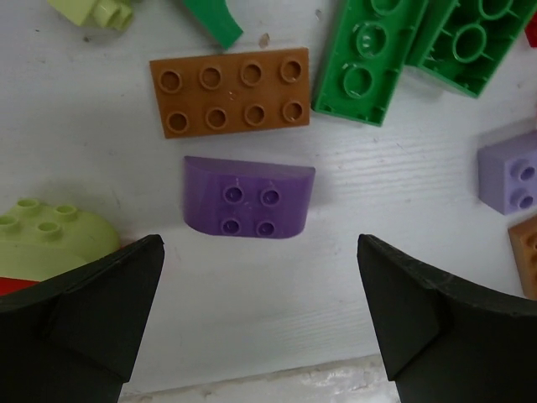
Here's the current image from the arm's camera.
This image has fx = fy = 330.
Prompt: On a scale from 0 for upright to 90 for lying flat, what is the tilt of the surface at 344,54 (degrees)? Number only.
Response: 88

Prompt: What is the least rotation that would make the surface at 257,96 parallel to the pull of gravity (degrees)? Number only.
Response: 90

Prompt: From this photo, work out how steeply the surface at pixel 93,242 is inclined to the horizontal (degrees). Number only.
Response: 86

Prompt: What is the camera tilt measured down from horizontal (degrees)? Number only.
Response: 64

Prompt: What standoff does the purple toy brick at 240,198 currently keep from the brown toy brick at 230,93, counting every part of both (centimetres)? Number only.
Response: 1.1

